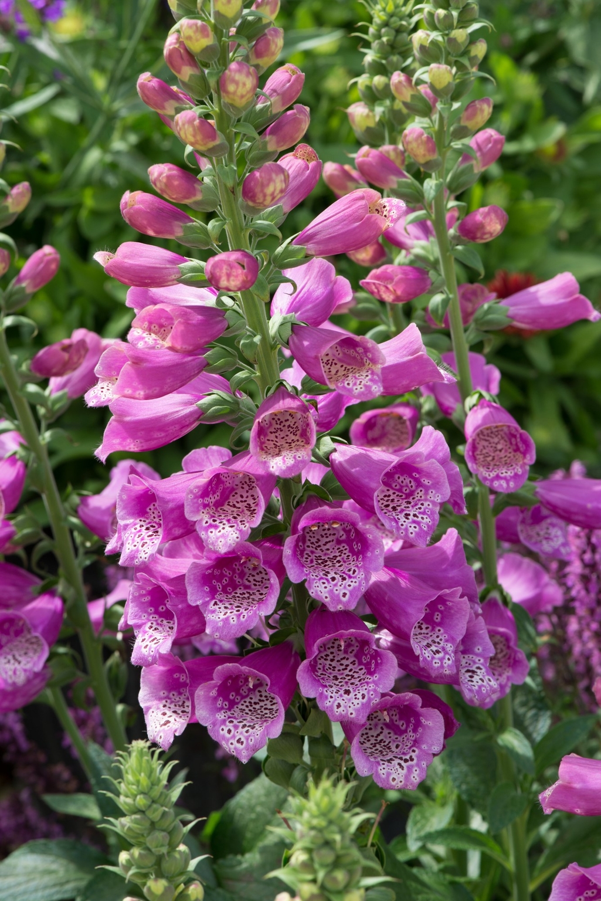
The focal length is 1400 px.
> I'm trying to figure out how much farther back the green flower stem at (450, 275) is than the unopened flower bud at (161, 95). Any idea? A rough figure will do. Answer in a sentence.
Relative to the camera, the green flower stem at (450, 275) is deeper than the unopened flower bud at (161, 95) by 118 millimeters.
> The spot at pixel (456, 398) vs the spot at pixel (362, 701): is the first one nearer the camera?
no
> From the camera, how far is the spot at pixel (148, 336)? A rough figure will do. Answer in a sentence.
The estimated depth of the spot at pixel (148, 336) from the camera is 599 millimeters.
